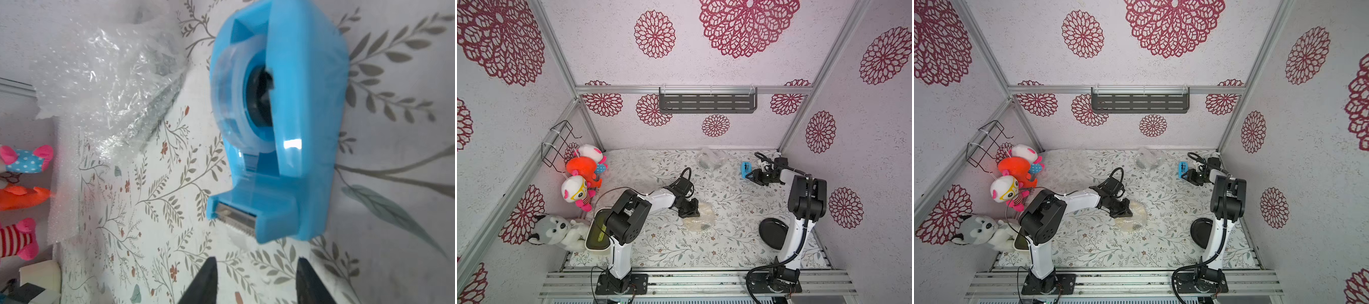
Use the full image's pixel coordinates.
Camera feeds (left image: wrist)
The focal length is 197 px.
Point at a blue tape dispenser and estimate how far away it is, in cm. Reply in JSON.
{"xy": [275, 122], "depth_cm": 7.9}
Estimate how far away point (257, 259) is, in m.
0.126
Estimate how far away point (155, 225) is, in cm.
21.3
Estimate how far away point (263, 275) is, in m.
0.123
